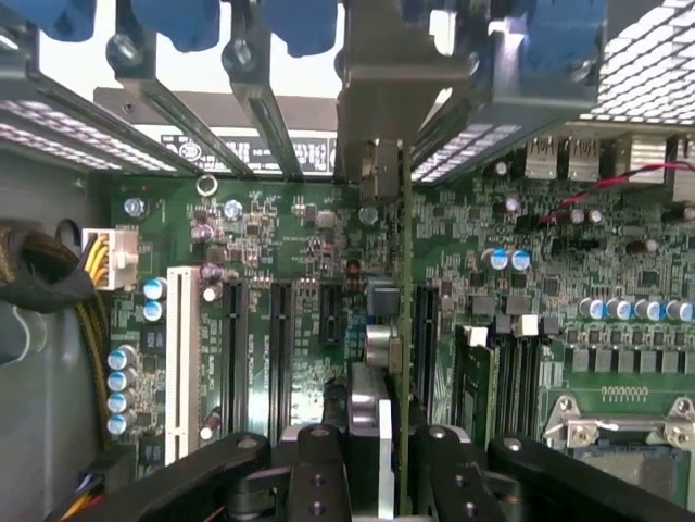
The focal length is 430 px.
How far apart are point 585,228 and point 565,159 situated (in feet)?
0.116

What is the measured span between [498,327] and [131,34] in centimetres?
15.4

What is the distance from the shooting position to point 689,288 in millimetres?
193

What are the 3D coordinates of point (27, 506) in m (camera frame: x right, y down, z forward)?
(-0.111, 0.083, 0.147)

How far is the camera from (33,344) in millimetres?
140

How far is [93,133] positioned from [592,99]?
119 mm

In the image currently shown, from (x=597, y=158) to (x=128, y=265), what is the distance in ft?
0.642

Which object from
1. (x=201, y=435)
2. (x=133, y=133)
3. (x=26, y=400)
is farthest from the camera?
(x=201, y=435)

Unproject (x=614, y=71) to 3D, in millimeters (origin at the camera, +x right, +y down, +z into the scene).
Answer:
(70, -51, 110)

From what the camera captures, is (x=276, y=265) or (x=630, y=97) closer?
(x=630, y=97)

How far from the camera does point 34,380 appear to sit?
148 mm

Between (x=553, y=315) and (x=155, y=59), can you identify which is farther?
(x=553, y=315)

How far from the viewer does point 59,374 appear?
0.528 ft

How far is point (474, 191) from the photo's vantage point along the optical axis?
18.8 centimetres

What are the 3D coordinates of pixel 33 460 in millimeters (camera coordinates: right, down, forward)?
(-110, 68, 149)

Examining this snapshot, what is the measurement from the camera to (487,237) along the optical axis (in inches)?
7.43

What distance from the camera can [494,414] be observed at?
0.189 metres

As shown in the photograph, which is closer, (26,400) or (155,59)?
(155,59)

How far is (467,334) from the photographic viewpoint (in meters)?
0.173

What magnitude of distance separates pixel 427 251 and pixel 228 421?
0.114 metres

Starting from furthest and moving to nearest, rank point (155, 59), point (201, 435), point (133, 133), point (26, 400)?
point (201, 435), point (26, 400), point (133, 133), point (155, 59)

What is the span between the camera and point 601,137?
0.166 meters

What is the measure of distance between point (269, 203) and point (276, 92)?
103 mm
